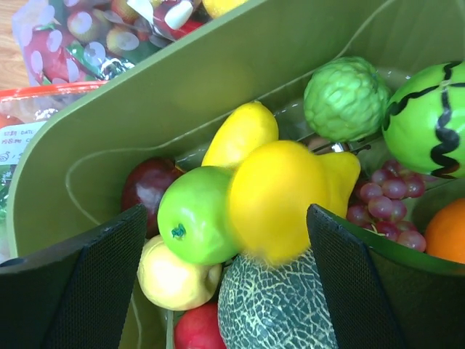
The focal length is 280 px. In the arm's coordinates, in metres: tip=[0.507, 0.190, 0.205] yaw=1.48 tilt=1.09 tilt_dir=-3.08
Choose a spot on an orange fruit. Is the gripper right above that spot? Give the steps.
Orange fruit: pixel (445, 235)
Going straight down, the gripper lands at: (240, 214)
Error right in the picture ≈ 0.138 m
Error up in the picture ≈ -0.014 m
Picture right, in the arm's axes = (cos(yaw), sin(yaw)) = (cos(1.48), sin(1.48)) = (0.091, 0.996)
Picture up, in the arm's axes = (-sin(yaw), cos(yaw)) = (-0.996, 0.091)
Move = error right * picture right + error up * picture up = 0.138 * (0.091, 0.996) + (-0.014) * (-0.996, 0.091) = (0.027, 0.136) m
Target = tip + move = (0.507, 0.190) + (0.027, 0.136) = (0.534, 0.326) m
Length of the move = sqrt(0.027^2 + 0.136^2) = 0.139 m
Lined up (within 0.02 m)? 0.139 >= 0.02, so no
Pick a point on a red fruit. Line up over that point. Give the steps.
Red fruit: pixel (197, 330)
Going straight down, the gripper lands at: (240, 214)
Error right in the picture ≈ -0.058 m
Error up in the picture ≈ -0.095 m
Picture right, in the arm's axes = (cos(yaw), sin(yaw)) = (cos(1.48), sin(1.48)) = (0.091, 0.996)
Picture up, in the arm's axes = (-sin(yaw), cos(yaw)) = (-0.996, 0.091)
Move = error right * picture right + error up * picture up = -0.058 * (0.091, 0.996) + (-0.095) * (-0.996, 0.091) = (0.089, -0.066) m
Target = tip + move = (0.507, 0.190) + (0.089, -0.066) = (0.596, 0.124) m
Length of the move = sqrt(0.089^2 + (-0.066)^2) = 0.111 m
Lined up already (within 0.02 m)? 0.111 >= 0.02, so no
